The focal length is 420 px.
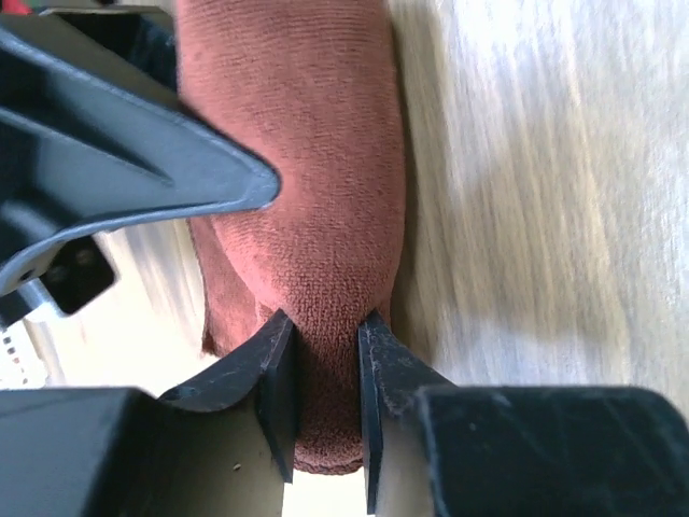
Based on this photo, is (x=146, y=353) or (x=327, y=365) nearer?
(x=327, y=365)

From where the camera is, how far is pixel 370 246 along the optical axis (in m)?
0.131

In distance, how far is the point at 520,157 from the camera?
0.426 ft

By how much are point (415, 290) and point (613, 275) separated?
66mm

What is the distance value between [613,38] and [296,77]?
85mm

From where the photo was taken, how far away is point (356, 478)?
21.4 cm

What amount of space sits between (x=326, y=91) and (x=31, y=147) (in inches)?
3.68

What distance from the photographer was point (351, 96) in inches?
4.95

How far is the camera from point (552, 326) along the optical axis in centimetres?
14.0

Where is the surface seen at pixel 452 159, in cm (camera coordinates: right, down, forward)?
(3.5, -3.5, 14.1)

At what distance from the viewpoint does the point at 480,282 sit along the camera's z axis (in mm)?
149

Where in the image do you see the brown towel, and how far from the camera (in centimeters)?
(312,140), 12.4 centimeters

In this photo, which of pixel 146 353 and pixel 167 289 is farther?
pixel 146 353

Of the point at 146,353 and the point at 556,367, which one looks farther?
the point at 146,353

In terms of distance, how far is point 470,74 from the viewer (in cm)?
13.0

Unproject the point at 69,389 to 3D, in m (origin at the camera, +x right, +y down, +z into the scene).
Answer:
(-0.023, 0.010, 0.034)

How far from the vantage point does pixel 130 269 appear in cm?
27.2

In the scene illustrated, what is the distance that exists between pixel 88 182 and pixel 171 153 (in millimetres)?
33
